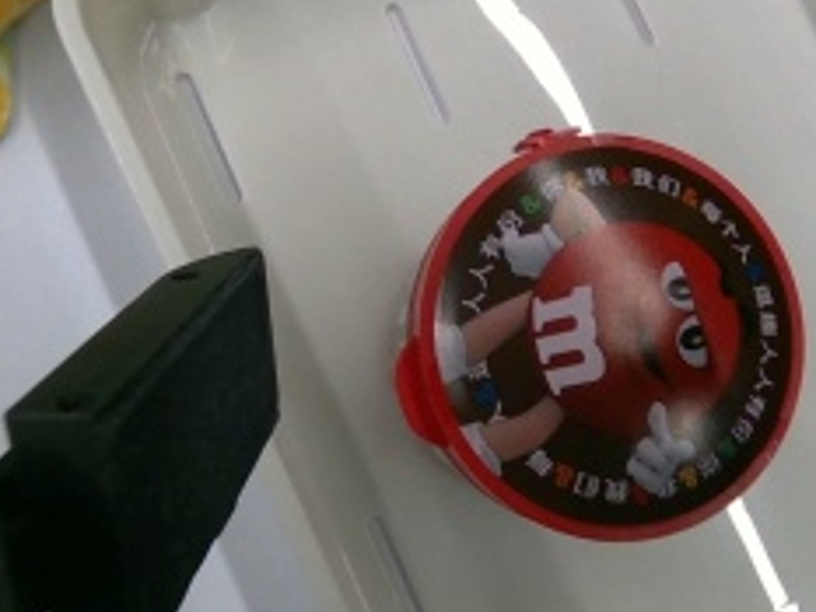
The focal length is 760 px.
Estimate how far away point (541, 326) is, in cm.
11.6
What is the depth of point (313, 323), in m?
0.182
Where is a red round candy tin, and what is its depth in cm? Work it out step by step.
Location: (600, 354)
Edge pixels: (429, 259), (789, 414)
Size in the image = √((789 − 429)² + (414 − 259)²) = 392 px
True size ≈ 6.3 cm
Distance = focal length × true size / size in the image = 760 × 6.3 / 392 = 12.2 cm
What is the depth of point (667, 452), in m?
0.116
